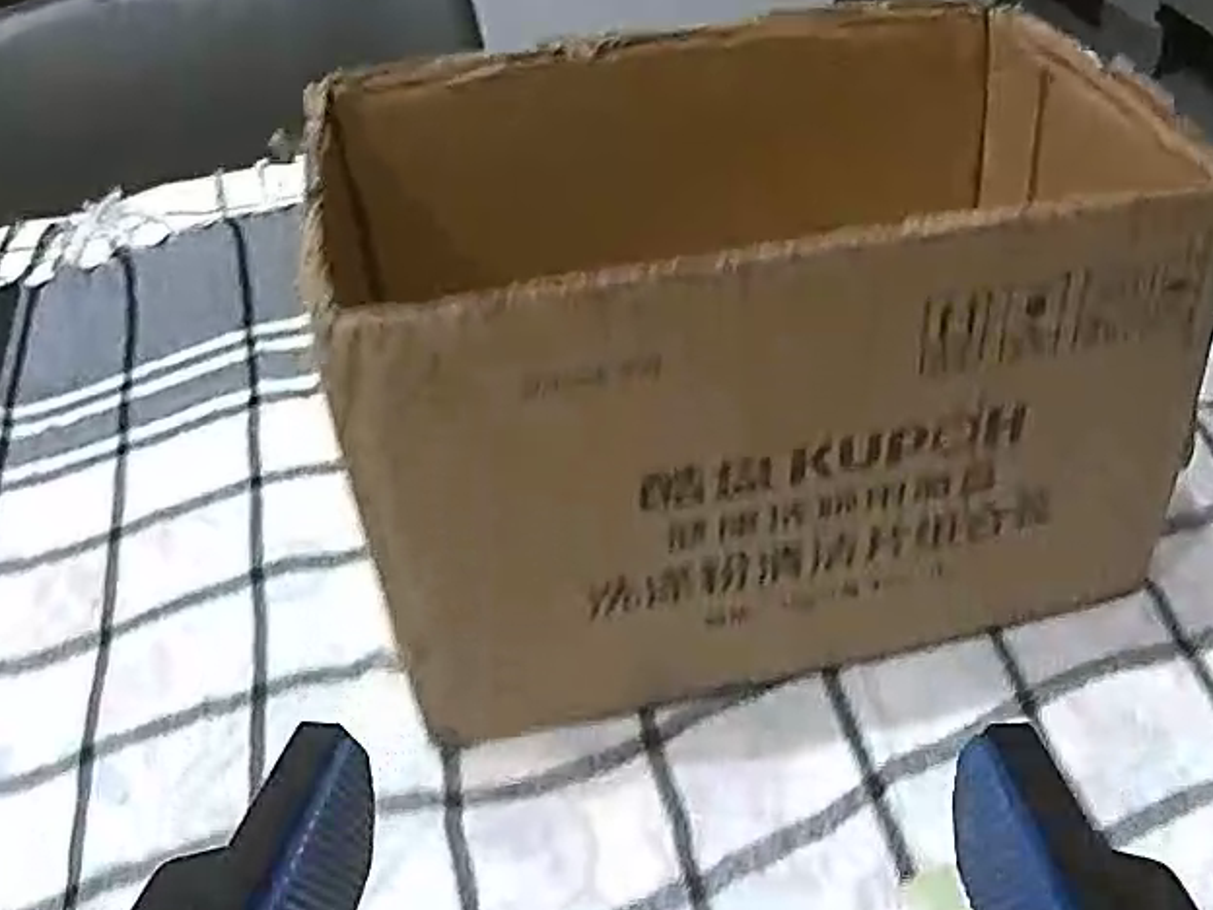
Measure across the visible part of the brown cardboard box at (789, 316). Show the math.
Real span ~ 20.4 cm
Edges: (732, 27), (857, 656)
Span in pixels = sqrt((857 - 732)**2 + (656 - 27)**2) = 641 px
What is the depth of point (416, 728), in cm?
34.9
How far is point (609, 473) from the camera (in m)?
0.28
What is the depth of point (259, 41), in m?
0.68
